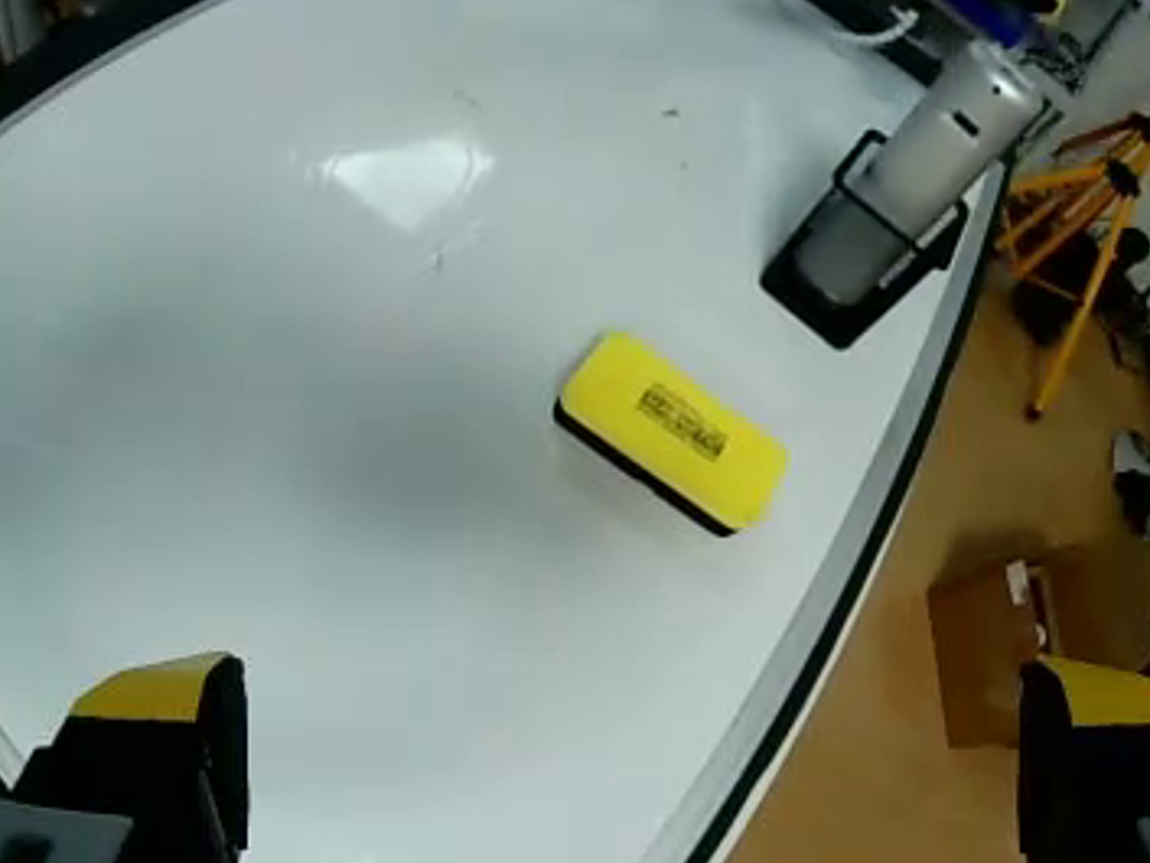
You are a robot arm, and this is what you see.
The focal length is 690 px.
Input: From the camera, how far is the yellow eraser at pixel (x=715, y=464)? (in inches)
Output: 12.5 inches.
